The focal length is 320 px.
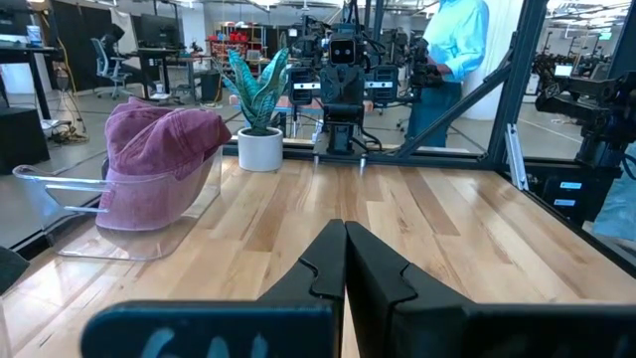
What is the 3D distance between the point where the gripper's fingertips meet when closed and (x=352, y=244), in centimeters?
2.3

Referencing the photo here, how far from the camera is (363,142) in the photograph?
748 millimetres

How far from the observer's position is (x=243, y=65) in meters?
0.619

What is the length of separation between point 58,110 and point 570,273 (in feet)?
13.759

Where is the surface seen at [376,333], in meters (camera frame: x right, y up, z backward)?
(0.012, -0.033, -0.071)

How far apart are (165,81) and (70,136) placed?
1155mm

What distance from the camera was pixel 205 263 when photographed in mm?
382

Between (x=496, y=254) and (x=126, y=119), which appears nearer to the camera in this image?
(x=496, y=254)

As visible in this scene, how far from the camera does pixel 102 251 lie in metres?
0.396

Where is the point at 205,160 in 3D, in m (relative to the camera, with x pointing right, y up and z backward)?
(-0.169, 0.031, -0.471)

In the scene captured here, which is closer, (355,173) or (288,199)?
(288,199)

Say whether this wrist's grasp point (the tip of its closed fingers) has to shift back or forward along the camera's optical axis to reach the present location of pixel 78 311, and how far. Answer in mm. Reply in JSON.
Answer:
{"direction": "forward", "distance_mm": 199}

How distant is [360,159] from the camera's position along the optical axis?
2.384 ft

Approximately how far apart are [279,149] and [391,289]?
2.064ft

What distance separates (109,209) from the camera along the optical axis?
0.402 metres

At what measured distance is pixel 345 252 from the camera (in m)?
0.081

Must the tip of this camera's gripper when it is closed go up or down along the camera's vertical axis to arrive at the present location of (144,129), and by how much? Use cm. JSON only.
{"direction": "up", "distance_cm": 9.5}

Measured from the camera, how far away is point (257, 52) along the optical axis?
11.239 feet

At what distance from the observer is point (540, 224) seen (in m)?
0.486

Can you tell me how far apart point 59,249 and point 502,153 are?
2.650 feet

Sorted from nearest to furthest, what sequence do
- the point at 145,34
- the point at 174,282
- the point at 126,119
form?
the point at 174,282, the point at 126,119, the point at 145,34

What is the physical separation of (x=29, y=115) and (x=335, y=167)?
267.9 cm

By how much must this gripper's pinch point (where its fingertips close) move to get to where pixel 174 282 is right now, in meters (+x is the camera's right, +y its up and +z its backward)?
(-0.170, -0.091, -0.240)

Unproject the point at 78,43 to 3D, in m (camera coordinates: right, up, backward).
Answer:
(-2.424, 1.385, -3.181)

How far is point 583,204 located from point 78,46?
4149mm

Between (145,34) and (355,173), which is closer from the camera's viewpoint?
(355,173)

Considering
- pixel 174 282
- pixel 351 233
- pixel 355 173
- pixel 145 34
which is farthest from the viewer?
pixel 145 34
